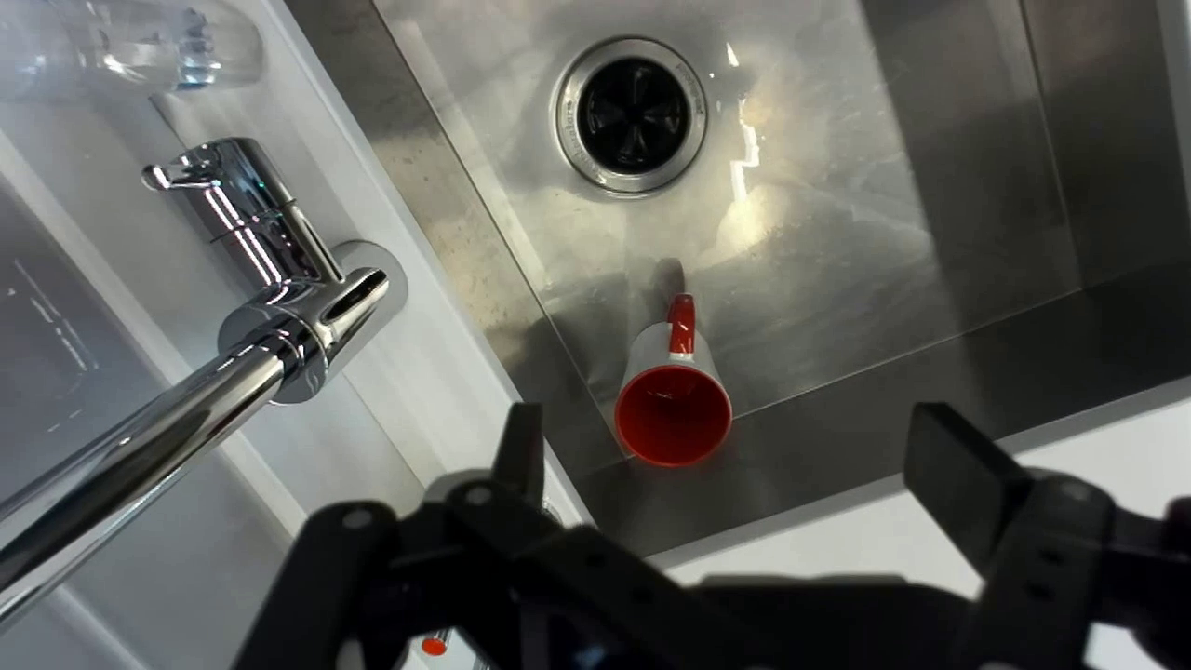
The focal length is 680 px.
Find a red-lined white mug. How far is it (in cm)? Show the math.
Pixel: (672, 403)
Edge pixels: (616, 403), (715, 368)
Size in the image = √((715 − 616)² + (403 − 368)²) = 105 px
True size ≈ 8.2 cm
Depth = focal length × true size ÷ size in the image = 680 × 8.2 ÷ 105 = 53.1 cm
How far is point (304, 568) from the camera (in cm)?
9.6
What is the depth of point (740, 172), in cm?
55.1
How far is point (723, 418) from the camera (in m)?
0.526
